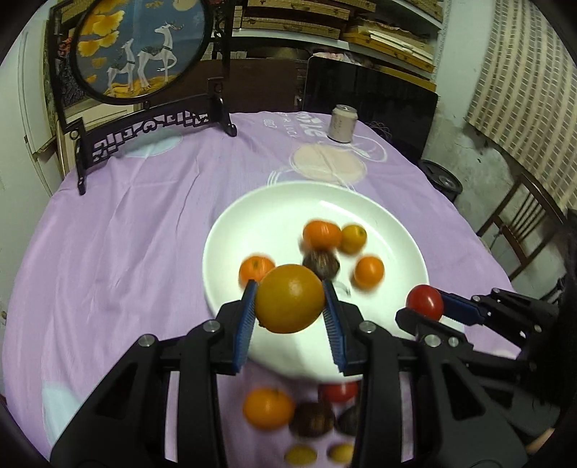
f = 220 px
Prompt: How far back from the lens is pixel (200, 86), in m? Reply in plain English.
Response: Along the camera's viewing axis, pixel (200, 86) is 0.898 m out.

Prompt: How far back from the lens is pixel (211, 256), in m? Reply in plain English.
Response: Along the camera's viewing axis, pixel (211, 256) is 0.214 m out.

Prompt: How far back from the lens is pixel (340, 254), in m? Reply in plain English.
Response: Along the camera's viewing axis, pixel (340, 254) is 0.268 m out.

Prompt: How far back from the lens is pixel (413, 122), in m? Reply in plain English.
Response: Along the camera's viewing axis, pixel (413, 122) is 1.192 m out.

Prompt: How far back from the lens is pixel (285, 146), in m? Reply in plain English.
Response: Along the camera's viewing axis, pixel (285, 146) is 0.461 m out.

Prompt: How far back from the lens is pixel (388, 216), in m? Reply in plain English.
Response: Along the camera's viewing axis, pixel (388, 216) is 0.289 m out.

